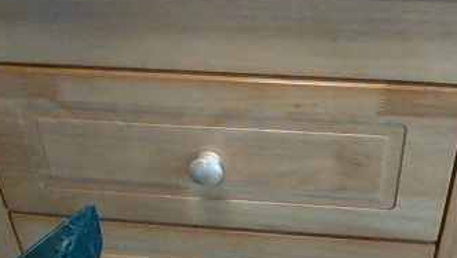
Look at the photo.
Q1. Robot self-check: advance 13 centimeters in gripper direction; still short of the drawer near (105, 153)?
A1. Yes.

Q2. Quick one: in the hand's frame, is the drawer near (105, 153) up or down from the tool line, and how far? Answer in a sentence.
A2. The up/down move of the end effector in its own frame that lines it up with the drawer near (105, 153) is 19.0 centimeters down.

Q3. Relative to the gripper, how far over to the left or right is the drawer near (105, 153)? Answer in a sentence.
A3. For the fingers to line up with the drawer near (105, 153), the hand should shift 14.2 centimeters to the left.

